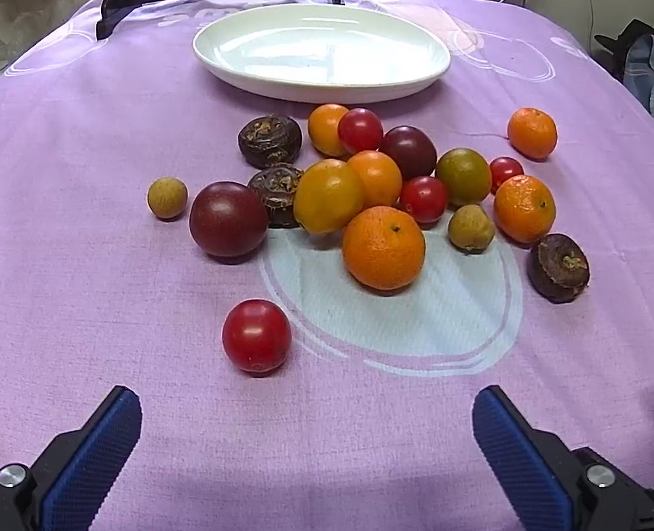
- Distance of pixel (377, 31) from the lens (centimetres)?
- 42.5 cm
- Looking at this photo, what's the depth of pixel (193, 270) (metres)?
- 0.213 m
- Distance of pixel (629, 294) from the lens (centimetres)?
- 22.4 cm
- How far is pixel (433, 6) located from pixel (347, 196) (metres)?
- 0.514 m
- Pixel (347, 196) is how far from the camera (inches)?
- 8.1 in
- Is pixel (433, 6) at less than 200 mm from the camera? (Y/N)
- N
